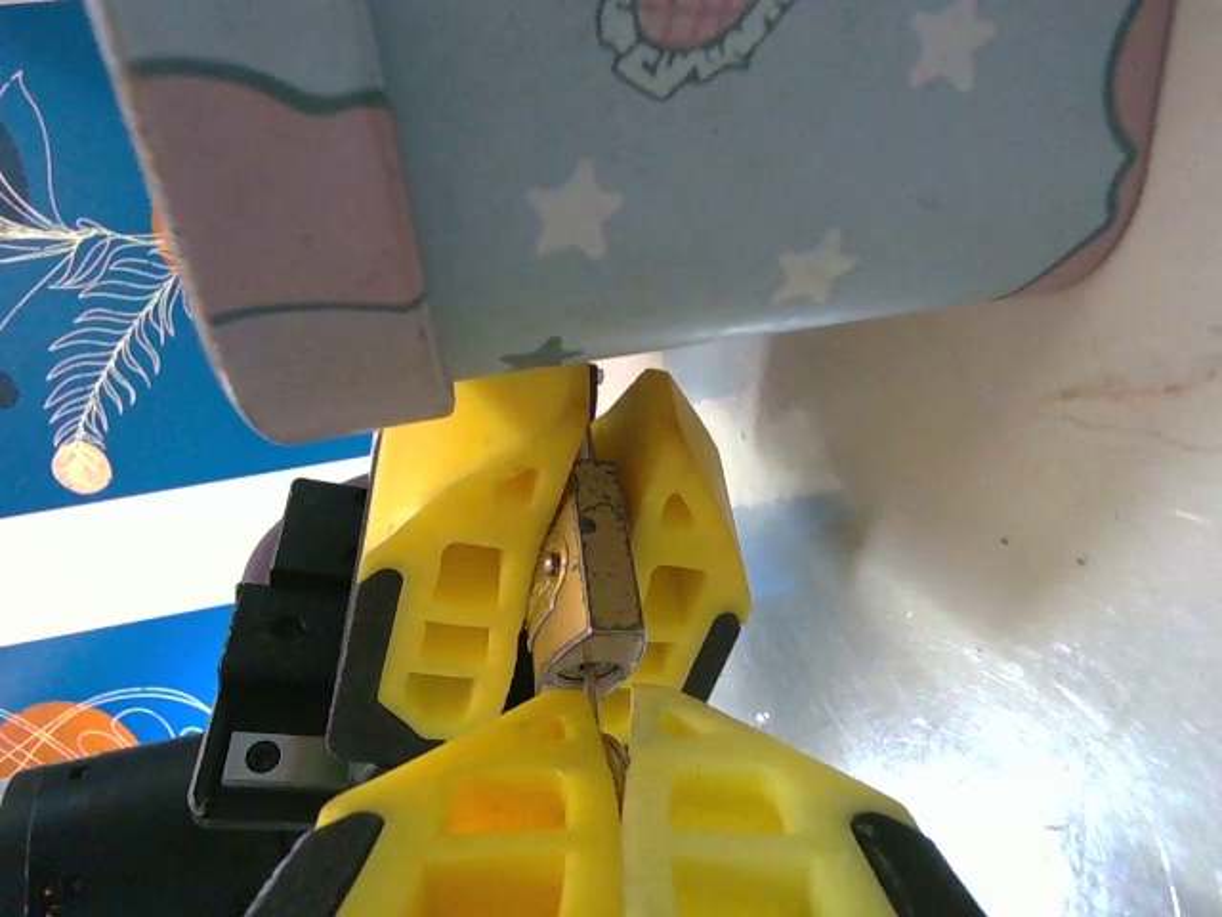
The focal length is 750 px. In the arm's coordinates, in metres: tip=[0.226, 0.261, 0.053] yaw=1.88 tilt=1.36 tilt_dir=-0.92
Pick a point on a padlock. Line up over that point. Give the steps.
Padlock: at (587, 574)
Where the gripper would land: (954, 654)
Offset right in the picture ≈ -0.015 m
Offset up in the picture ≈ 0.011 m
Picture right, in the arm's axes = (cos(yaw), sin(yaw)) = (cos(1.88), sin(1.88)) = (-0.304, 0.953)
Picture up, in the arm's axes = (-sin(yaw), cos(yaw)) = (-0.953, -0.304)
Move = offset right × picture right + offset up × picture up = -0.015 × (-0.304, 0.953) + 0.011 × (-0.953, -0.304) = (-0.006, -0.018) m
New position = tip + move = (0.226, 0.261) + (-0.006, -0.018) = (0.220, 0.243) m
Distance to move = √((-0.006)² + (-0.018)²) = 0.019 m
Already lined up (within 0.02 m)? 0.019 < 0.02, so yes
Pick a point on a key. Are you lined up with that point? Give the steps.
Key: at (615, 759)
Where the gripper would land: (954, 654)
Offset right in the picture ≈ 0.012 m (as if seen from straight overhead; perspective puts the point's pixel left of the landing spot)
Offset up in the picture ≈ 0.018 m (as if seen from straight overhead; perspective puts the point's pixel below the landing spot)
Picture right, in the arm's axes = (cos(yaw), sin(yaw)) = (cos(1.88), sin(1.88)) = (-0.304, 0.953)
Picture up, in the arm's axes = (-sin(yaw), cos(yaw)) = (-0.953, -0.304)
Move = offset right × picture right + offset up × picture up = 0.012 × (-0.304, 0.953) + 0.018 × (-0.953, -0.304) = (-0.021, 0.006) m
New position = tip + move = (0.226, 0.261) + (-0.021, 0.006) = (0.205, 0.267) m
Distance to move = √((-0.021)² + 0.006²) = 0.022 m
Lined up (within 0.02 m)? 0.022 ≥ 0.02, so no
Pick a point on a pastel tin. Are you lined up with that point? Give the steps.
Pastel tin: at (766, 153)
Where the gripper would land: (954, 654)
Offset right in the picture ≈ -0.013 m
Offset up in the picture ≈ 0.066 m
Picture right, in the arm's axes = (cos(yaw), sin(yaw)) = (cos(1.88), sin(1.88)) = (-0.304, 0.953)
Picture up, in the arm's axes = (-sin(yaw), cos(yaw)) = (-0.953, -0.304)
Move = offset right × picture right + offset up × picture up = -0.013 × (-0.304, 0.953) + 0.066 × (-0.953, -0.304) = (-0.059, -0.032) m
New position = tip + move = (0.226, 0.261) + (-0.059, -0.032) = (0.167, 0.229) m
Distance to move = √((-0.059)² + (-0.032)²) = 0.067 m
Lined up (within 0.02 m)? 0.067 ≥ 0.02, so no
